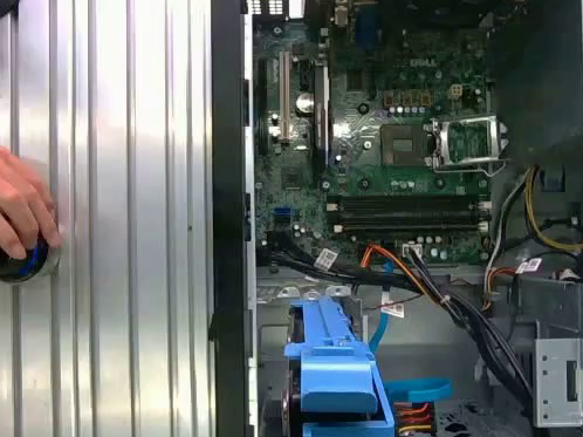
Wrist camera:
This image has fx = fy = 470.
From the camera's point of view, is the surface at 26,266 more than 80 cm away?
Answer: no
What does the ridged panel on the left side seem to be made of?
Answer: Silvery metal
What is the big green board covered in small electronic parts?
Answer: It is a computer motherboard.
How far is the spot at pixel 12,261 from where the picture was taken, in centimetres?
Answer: approximately 42.6 cm
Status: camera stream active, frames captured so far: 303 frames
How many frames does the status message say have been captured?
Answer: 303 frames
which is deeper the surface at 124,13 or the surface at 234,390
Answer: the surface at 124,13
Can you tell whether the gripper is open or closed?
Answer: No, the gripper isn't clearly visible
